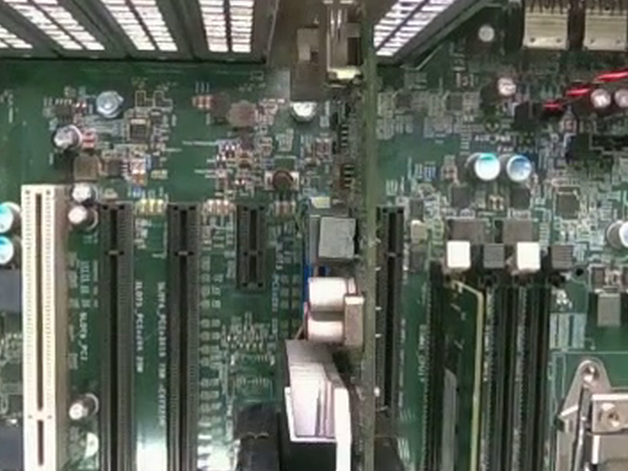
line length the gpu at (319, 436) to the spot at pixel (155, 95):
0.13 m
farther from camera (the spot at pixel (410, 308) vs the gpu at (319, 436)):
the spot at pixel (410, 308)
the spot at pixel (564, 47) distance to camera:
0.20 m
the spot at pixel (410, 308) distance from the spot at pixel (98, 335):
0.10 m
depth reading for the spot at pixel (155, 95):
0.21 m
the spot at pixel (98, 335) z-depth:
0.21 m
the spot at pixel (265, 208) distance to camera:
0.21 m
